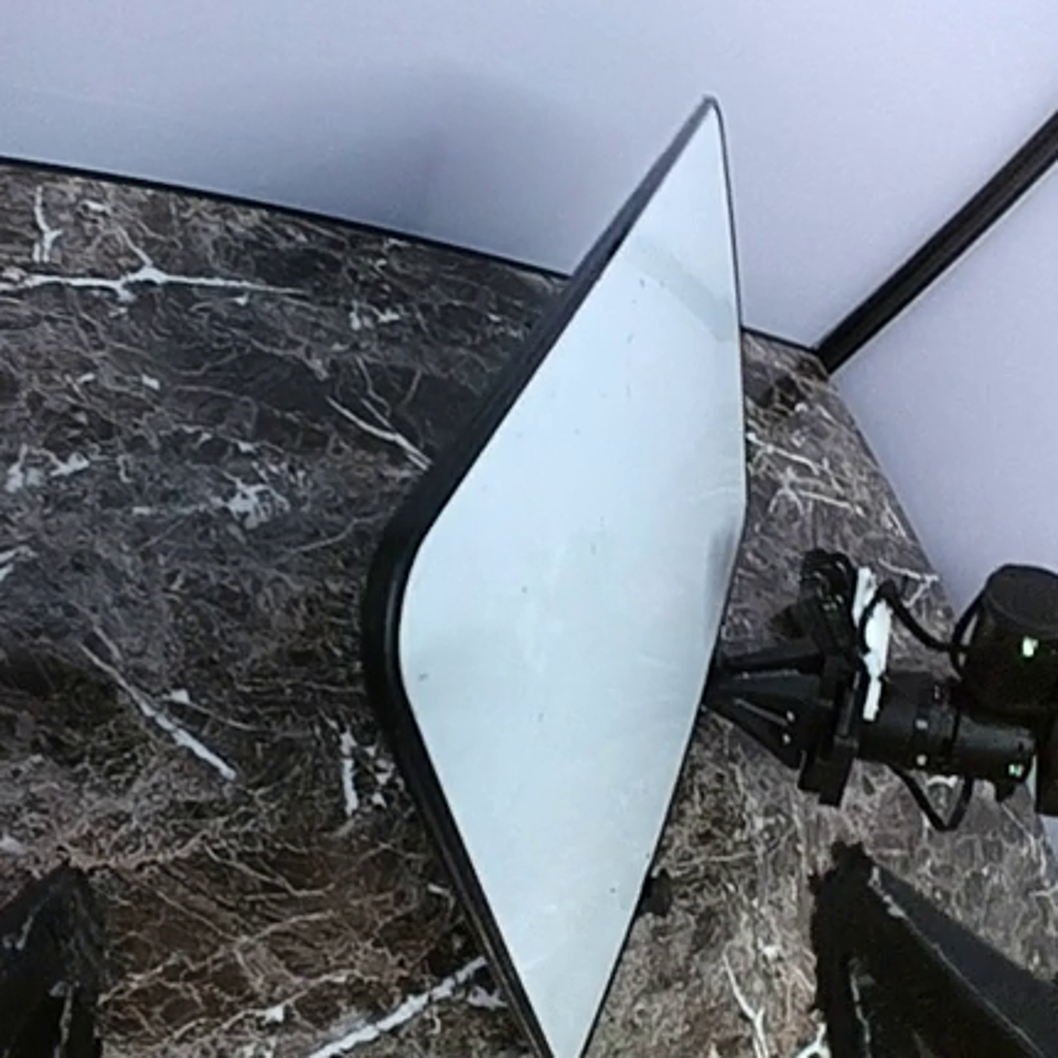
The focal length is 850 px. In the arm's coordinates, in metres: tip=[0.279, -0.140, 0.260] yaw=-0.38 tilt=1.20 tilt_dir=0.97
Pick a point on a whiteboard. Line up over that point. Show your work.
Whiteboard: at (599, 618)
Where the gripper would land: (130, 1008)
Error right in the image ≈ 0.096 m
Error up in the image ≈ 0.114 m
Image right, in the arm's axes = (cos(yaw), sin(yaw)) = (cos(-0.38), sin(-0.38)) = (0.929, -0.371)
Image up, in the arm's axes = (-sin(yaw), cos(yaw)) = (0.371, 0.929)
Move = error right × image right + error up × image up = 0.096 × (0.929, -0.371) + 0.114 × (0.371, 0.929) = (0.131, 0.070) m
Goal = tip + move = (0.279, -0.140) + (0.131, 0.070) = (0.410, -0.070) m
Distance to move = √(0.131² + 0.070²) = 0.149 m
Already lined up (within 0.02 m)? 0.149 ≥ 0.02, so no
